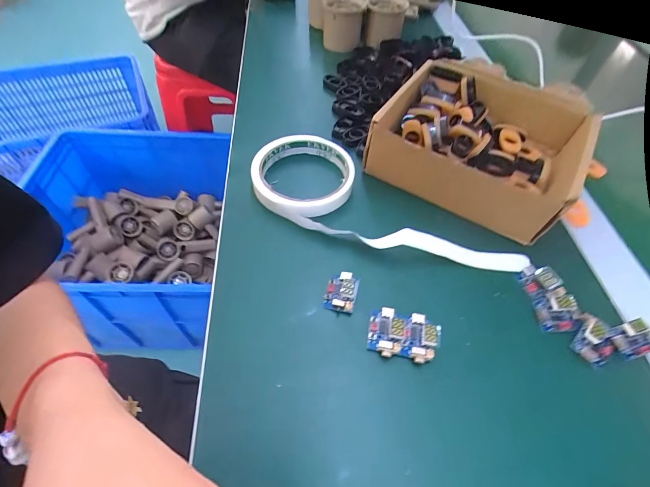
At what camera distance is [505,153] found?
329 mm

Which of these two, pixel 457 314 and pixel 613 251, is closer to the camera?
pixel 457 314

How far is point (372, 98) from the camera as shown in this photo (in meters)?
0.38

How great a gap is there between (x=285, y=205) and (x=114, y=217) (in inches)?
31.85

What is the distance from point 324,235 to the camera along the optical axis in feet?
0.94

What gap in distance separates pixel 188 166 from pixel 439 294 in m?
0.87

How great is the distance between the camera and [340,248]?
27.9 centimetres

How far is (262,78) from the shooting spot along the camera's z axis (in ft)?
2.28

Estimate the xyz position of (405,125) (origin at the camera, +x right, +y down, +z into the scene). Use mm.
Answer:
(79, -115, 337)

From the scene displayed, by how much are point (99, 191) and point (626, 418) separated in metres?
1.18

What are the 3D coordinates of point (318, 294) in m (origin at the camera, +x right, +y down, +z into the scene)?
(-0.005, 0.037, 0.253)

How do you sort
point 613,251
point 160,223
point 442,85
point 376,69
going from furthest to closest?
point 160,223
point 376,69
point 442,85
point 613,251

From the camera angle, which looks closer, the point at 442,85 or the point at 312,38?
the point at 442,85

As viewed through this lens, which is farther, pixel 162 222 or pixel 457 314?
pixel 162 222

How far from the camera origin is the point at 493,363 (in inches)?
9.13

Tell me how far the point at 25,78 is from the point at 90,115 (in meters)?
0.18

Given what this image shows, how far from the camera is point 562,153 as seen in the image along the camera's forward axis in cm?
34.2

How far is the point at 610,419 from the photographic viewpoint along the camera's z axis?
0.21m

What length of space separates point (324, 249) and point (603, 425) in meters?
0.21

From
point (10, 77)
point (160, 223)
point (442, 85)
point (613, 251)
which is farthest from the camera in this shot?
point (10, 77)

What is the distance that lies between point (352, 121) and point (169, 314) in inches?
23.30

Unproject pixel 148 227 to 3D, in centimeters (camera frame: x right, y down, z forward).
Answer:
(-48.7, -4.4, 95.5)

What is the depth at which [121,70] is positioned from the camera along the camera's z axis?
1.11m
